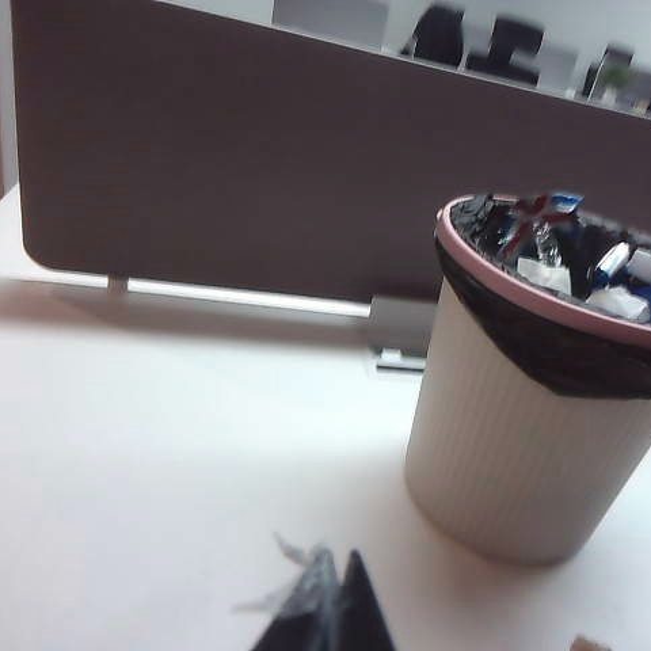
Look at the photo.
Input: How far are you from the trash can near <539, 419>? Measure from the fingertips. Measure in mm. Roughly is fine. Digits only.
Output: 373
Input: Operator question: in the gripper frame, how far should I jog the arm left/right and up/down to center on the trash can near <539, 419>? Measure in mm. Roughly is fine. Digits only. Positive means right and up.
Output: 107, -198
